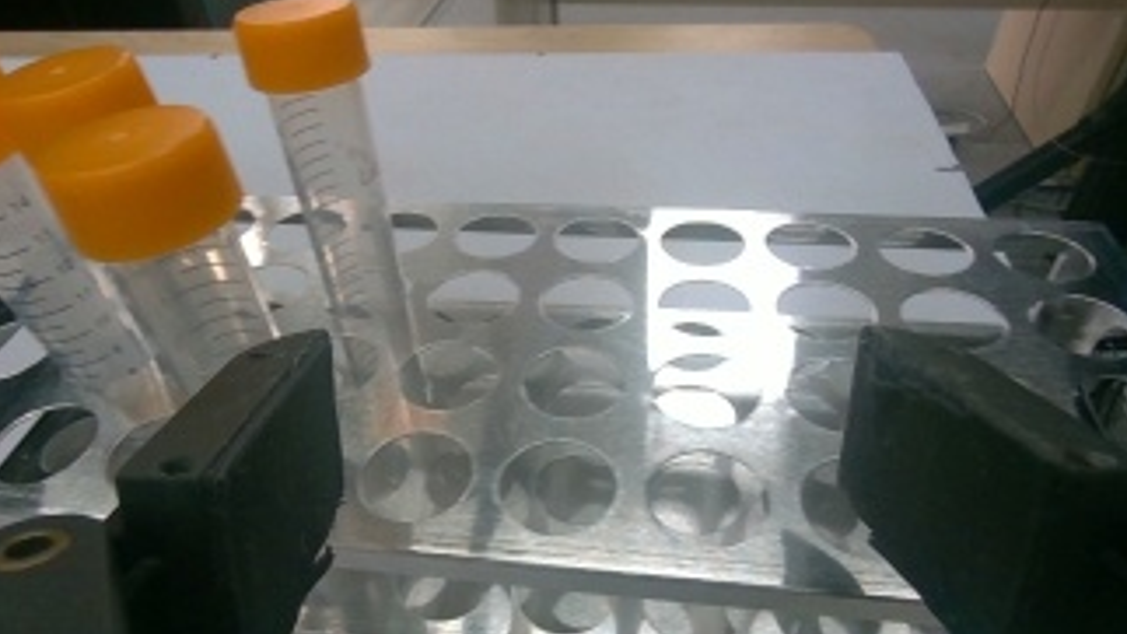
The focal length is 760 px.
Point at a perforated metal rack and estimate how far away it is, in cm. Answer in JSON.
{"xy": [614, 572], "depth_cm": 10.8}
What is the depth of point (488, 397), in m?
0.135
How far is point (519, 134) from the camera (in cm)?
36.5
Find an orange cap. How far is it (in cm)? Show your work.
Location: (299, 33)
Endpoints: (241, 59), (357, 30)
Size in the image = sqrt((357 - 241)^2 + (59 - 30)^2) = 120 px
Real size: about 2.0 cm
Distance = focal length * real size / size in the image = 760 * 2.0 / 120 = 12.7 cm
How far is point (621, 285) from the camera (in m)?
0.157
